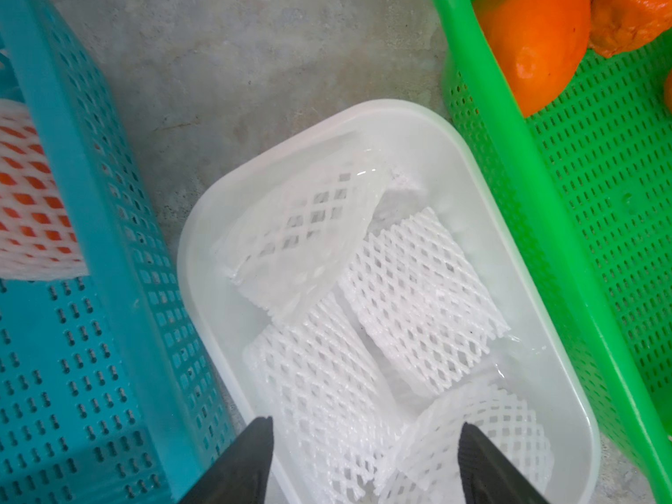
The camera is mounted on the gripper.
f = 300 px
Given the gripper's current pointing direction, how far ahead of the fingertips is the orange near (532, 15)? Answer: about 124mm
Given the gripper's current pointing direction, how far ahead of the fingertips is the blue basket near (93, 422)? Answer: about 64mm
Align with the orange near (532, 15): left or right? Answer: right
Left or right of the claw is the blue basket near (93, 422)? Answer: left
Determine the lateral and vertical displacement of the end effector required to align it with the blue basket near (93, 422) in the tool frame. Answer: left: 179mm and down: 88mm
